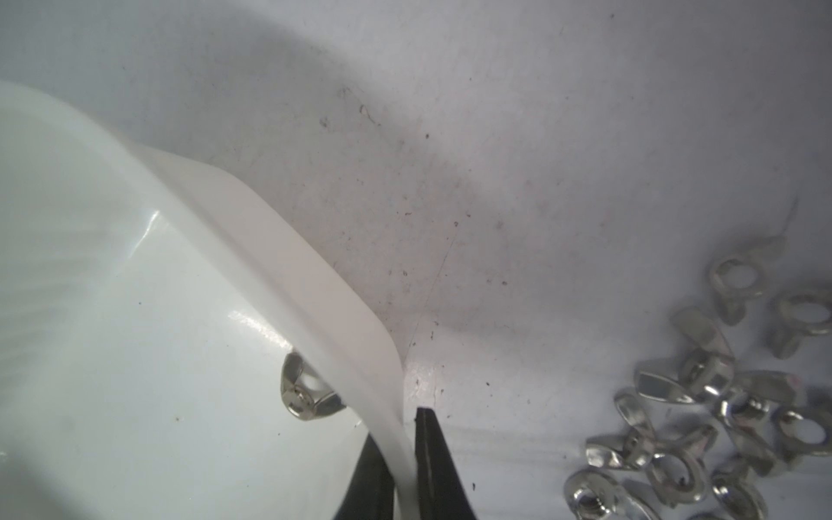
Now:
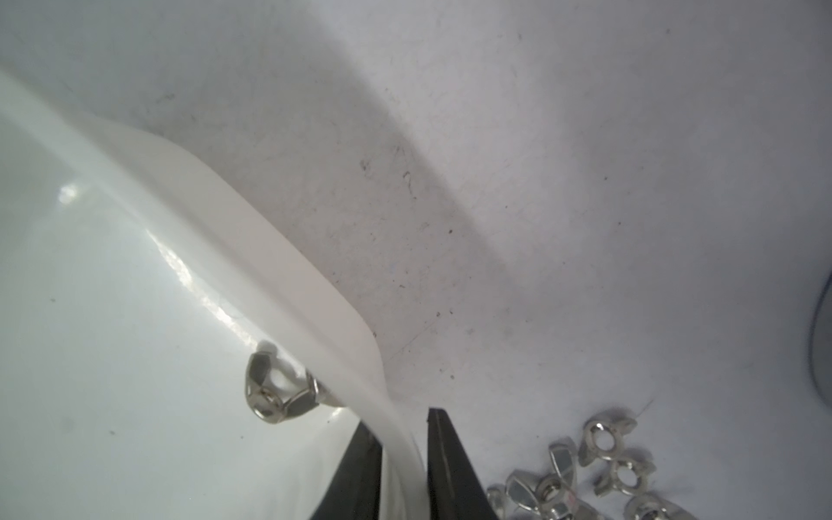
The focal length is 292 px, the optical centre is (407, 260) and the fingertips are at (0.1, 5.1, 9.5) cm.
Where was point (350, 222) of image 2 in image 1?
[336, 179]
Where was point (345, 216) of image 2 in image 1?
[329, 176]
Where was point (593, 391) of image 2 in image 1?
[709, 229]
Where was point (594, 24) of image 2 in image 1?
out of view
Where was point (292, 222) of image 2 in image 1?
[291, 206]
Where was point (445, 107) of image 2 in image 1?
[365, 26]
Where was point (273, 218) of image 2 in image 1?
[275, 210]
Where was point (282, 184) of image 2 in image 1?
[270, 178]
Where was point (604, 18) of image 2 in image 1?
out of view
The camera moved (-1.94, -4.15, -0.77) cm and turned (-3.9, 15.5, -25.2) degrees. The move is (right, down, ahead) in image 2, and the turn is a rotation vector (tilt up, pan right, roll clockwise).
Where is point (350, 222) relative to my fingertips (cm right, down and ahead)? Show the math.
Same point in image 1: (336, 179)
Lens distortion: small
With the camera's turn undone = (336, 179) rotated by (3.9, -15.5, 25.2) degrees = (297, 105)
Disparity in y = 105 − 222 = -117 px
Pixels from centre = 105 − 260 = -155 px
Depth = (focal length × move down − pixels from centre × move ahead) ÷ disparity = (292 × (-4.15) − (-155) × (-0.77)) ÷ (-117) = (-1211.8 − 119.35) ÷ (-117) = -1331.15 ÷ (-117) = 11.4 cm
Right of the camera = (x − centre x) × depth ÷ focal length = (350 − 407) × 11.4 ÷ 292 = -2.2 cm
Down from the camera = (y − centre y) × depth ÷ focal length = (222 − 260) × 11.4 ÷ 292 = -1.5 cm
Offset = (right, down, depth) − fingertips = (-2.2, -1.5, 11.4) − (0.1, 5.1, 9.5) = (-2.3, -6.6, 1.9) cm
Between the fingers? no
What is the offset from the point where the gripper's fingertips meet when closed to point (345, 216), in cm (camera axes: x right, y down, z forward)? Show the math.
Same point in image 1: (329, 176)
Lens distortion: small
With the camera's turn undone = (329, 176) rotated by (3.9, -15.5, 25.2) degrees = (291, 98)
Disparity in y = 98 − 216 = -118 px
Pixels from centre = 98 − 260 = -162 px
Depth = (focal length × move down − pixels from centre × move ahead) ÷ disparity = (292 × (-4.15) − (-162) × (-0.77)) ÷ (-118) = (-1211.8 − 124.74) ÷ (-118) = -1336.54 ÷ (-118) = 11.3 cm
Right of the camera = (x − centre x) × depth ÷ focal length = (345 − 407) × 11.3 ÷ 292 = -2.4 cm
Down from the camera = (y − centre y) × depth ÷ focal length = (216 − 260) × 11.3 ÷ 292 = -1.7 cm
Offset = (right, down, depth) − fingertips = (-2.4, -1.7, 11.3) − (0.1, 5.1, 9.5) = (-2.5, -6.8, 1.8) cm
Between the fingers? no
